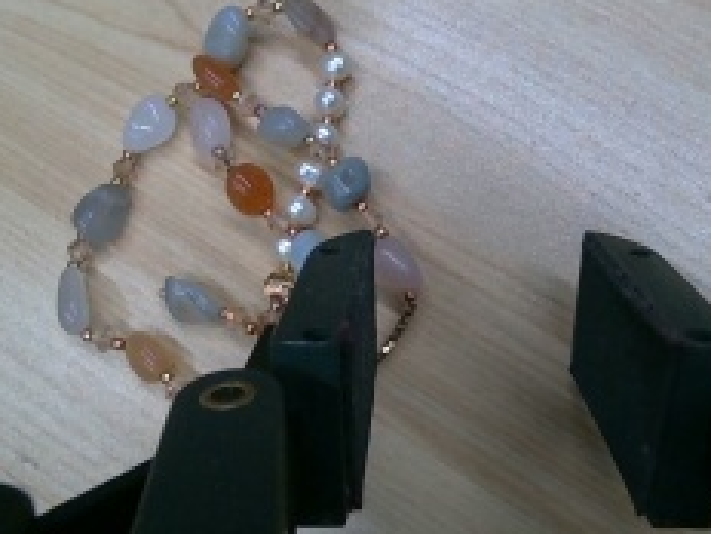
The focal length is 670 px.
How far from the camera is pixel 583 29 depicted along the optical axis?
118 millimetres

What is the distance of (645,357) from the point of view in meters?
0.07

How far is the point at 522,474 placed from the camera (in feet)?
0.35

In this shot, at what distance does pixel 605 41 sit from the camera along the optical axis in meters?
0.12

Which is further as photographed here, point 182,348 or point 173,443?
point 182,348

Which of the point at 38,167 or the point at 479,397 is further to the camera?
the point at 38,167

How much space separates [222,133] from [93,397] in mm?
52

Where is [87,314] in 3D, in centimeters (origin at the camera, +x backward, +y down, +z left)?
(-12.3, 0.8, 4.7)

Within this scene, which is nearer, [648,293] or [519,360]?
[648,293]

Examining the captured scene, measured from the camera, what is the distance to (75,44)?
0.447 feet

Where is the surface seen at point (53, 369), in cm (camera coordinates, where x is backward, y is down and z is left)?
(-12.3, 1.8, 5.3)

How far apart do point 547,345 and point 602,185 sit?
3.0 cm

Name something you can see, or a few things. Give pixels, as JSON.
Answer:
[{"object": "beaded bracelet", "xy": [234, 185]}]

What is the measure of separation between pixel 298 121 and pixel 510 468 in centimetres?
6.9

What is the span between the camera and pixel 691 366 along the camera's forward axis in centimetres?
6.8

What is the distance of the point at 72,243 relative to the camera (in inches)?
4.94

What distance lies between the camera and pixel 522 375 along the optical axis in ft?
0.36

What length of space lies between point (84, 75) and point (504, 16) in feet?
0.27
